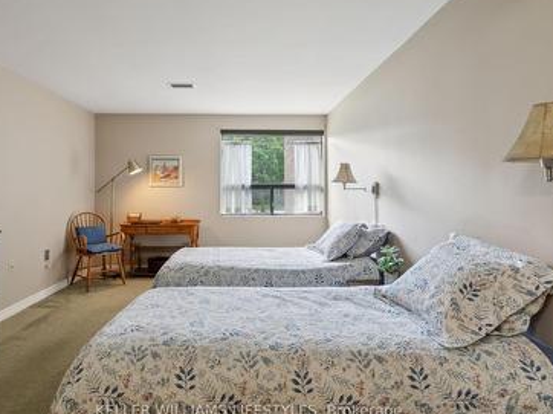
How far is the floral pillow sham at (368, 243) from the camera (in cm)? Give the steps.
Edges: (346, 255), (389, 231)
True size ≈ 43.8 cm
Size in the image = √((389 - 346)² + (255 - 231)²) = 49 px
Focal length ≈ 390 px
Depth = focal length · true size / size in the image = 390 · 43.8 / 49 = 348.6 cm
